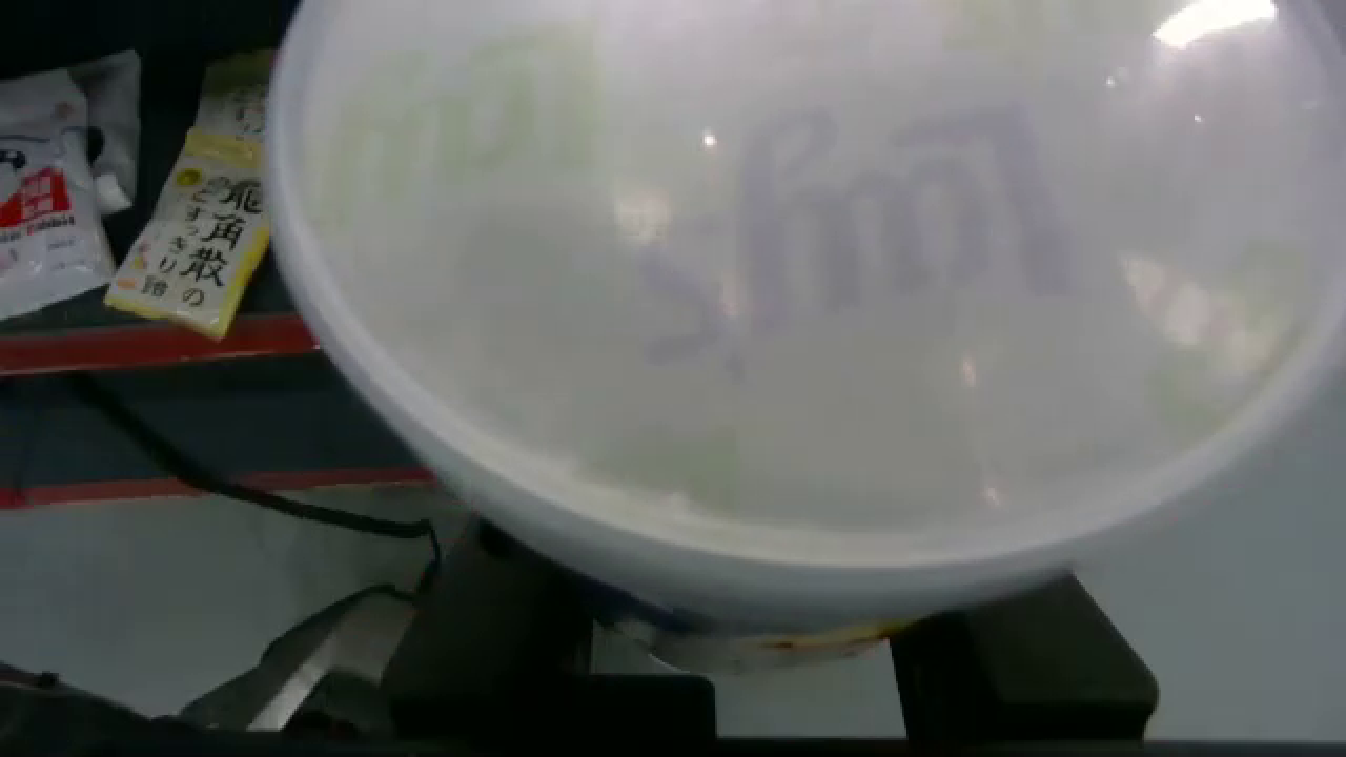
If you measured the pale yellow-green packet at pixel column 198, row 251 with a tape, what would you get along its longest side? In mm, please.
184

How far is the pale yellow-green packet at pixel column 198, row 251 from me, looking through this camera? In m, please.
0.613

